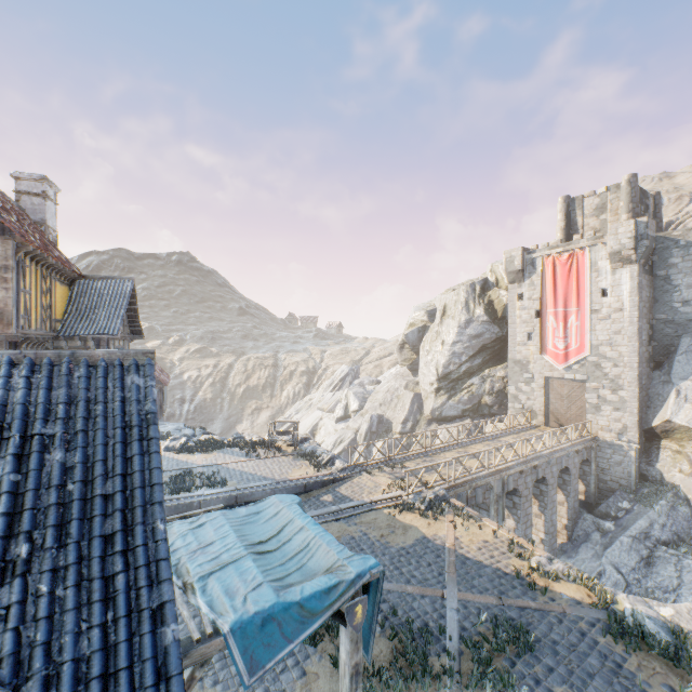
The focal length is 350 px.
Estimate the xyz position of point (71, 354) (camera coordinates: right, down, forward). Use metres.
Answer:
(-3.57, 0.11, 4.51)

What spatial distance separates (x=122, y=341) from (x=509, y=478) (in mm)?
21901

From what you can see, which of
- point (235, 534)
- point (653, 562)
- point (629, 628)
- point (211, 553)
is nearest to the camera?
point (211, 553)

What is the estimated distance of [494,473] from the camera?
1781 cm

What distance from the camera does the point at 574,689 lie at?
659 centimetres

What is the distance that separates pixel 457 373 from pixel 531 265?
11828mm

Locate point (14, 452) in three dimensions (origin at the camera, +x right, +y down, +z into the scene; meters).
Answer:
(-3.47, 1.11, 3.62)

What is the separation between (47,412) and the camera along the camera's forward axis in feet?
13.1

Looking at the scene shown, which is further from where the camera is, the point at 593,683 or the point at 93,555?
the point at 593,683

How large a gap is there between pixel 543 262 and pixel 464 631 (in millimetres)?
27101

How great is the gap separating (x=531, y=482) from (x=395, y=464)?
834cm

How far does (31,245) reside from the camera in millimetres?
11609

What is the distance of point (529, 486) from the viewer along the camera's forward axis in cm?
1995

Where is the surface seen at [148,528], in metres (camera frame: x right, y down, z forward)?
(-2.15, 1.98, 3.77)

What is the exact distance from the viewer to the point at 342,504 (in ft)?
45.9

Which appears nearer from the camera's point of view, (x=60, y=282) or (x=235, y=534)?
(x=235, y=534)

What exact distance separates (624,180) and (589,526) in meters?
26.0

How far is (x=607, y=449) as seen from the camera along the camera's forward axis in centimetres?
2417

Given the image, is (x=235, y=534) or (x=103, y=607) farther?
(x=235, y=534)

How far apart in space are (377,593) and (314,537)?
1.35m

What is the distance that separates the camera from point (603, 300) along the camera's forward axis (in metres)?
24.3

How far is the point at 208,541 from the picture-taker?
604 cm

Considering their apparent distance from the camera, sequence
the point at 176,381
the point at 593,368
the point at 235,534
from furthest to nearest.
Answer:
the point at 176,381 → the point at 593,368 → the point at 235,534
